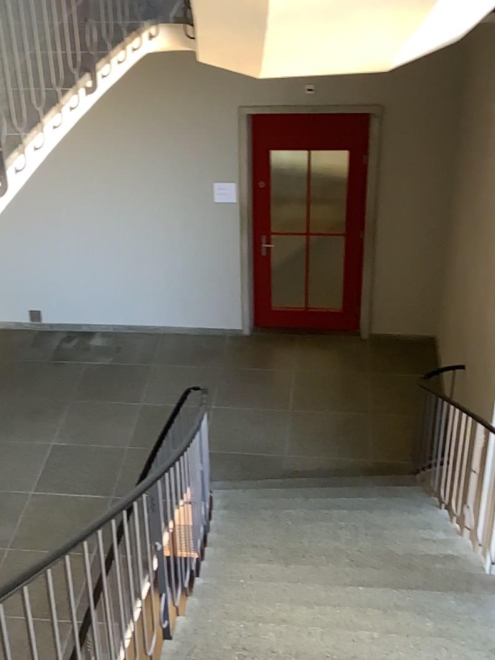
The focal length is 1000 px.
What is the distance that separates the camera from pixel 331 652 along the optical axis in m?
4.28

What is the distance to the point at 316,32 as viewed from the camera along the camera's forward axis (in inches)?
193

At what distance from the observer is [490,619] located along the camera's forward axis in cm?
489

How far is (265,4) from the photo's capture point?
442cm

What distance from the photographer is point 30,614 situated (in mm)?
2669

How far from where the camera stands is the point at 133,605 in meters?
3.76
